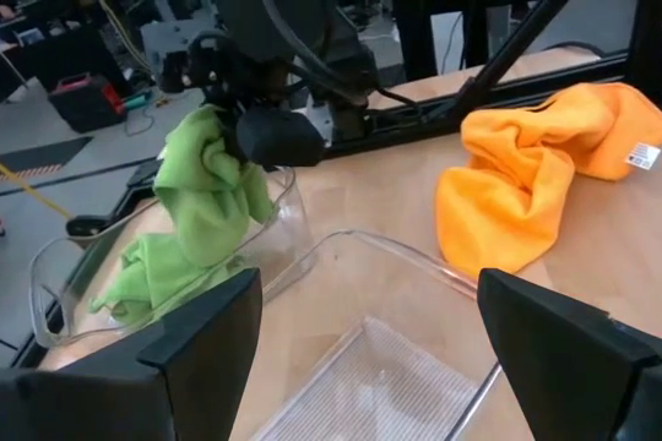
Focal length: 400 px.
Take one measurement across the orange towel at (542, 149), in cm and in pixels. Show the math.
True size ~ 24.4 cm
Edge pixels: (440, 244), (614, 84)
Size in pixels = sqrt((614 - 440)**2 + (244 - 84)**2) = 236 px
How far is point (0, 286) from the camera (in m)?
2.157
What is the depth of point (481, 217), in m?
0.374
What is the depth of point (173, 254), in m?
0.386
